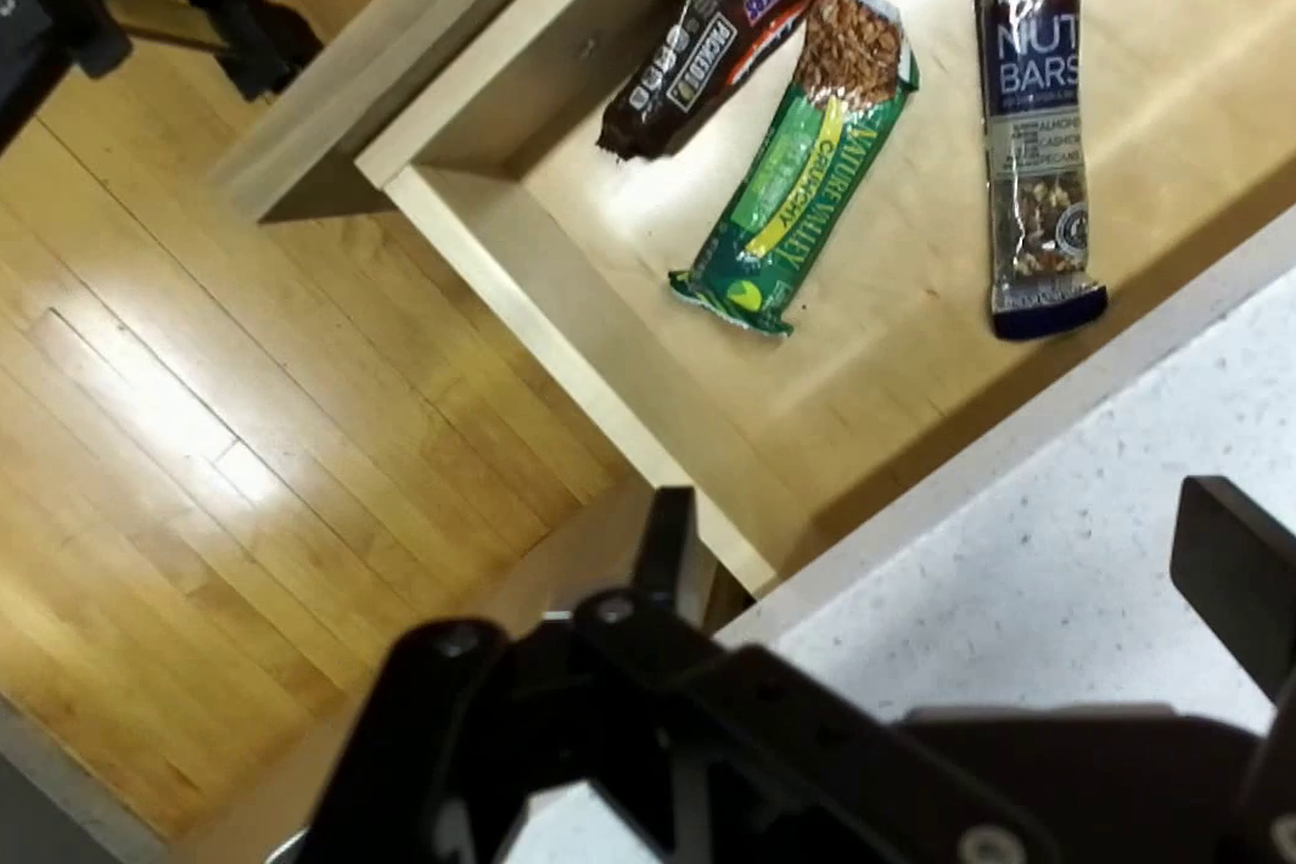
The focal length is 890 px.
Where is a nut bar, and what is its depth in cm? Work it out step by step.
Location: (1037, 172)
Endpoints: (987, 165), (1083, 160)
Size in the image = sqrt((1083 - 987)**2 + (165 - 160)**2) = 96 px
Real size ~ 3.6 cm
Depth = focal length * real size / size in the image = 890 * 3.6 / 96 = 33.4 cm
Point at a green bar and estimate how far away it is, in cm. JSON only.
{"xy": [797, 207], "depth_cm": 34.3}
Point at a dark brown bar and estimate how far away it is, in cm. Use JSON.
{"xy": [700, 74], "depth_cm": 33.1}
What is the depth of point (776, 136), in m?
0.338
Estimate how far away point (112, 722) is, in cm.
129.6
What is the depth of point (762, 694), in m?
0.091
